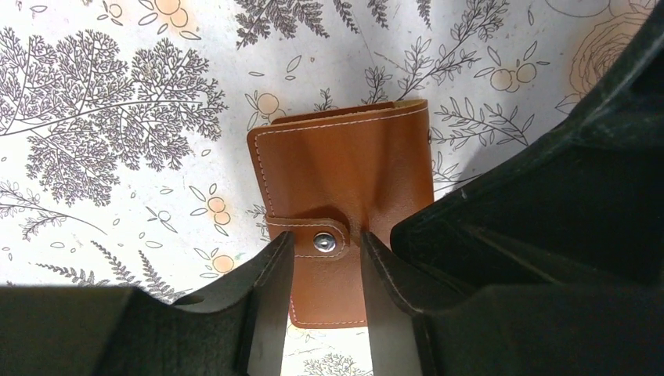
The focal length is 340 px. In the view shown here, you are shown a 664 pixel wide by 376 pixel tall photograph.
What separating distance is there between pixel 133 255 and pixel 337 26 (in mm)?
168

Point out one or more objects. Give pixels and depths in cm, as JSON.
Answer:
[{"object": "snap", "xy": [325, 244], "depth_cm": 14.6}]

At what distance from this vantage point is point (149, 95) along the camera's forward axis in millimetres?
160

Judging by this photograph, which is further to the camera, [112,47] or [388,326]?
[112,47]

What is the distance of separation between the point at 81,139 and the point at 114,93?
0.107ft

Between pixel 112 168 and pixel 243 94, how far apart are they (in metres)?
0.08

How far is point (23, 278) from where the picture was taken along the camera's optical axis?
20.6 cm

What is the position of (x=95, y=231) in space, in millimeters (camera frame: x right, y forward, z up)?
(-136, 190, -23)

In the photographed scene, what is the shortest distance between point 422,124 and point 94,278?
0.21 meters

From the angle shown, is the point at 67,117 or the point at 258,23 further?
the point at 67,117

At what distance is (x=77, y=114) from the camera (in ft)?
0.54

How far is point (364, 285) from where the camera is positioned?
5.28 inches

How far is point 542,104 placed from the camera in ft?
0.49

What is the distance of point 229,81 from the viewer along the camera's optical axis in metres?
0.15

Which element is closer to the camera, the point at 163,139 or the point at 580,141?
the point at 580,141

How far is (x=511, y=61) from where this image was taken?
143 millimetres

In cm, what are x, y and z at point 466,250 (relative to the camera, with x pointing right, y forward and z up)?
(4.2, 10.6, -1.9)

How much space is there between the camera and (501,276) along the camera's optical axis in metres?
0.10
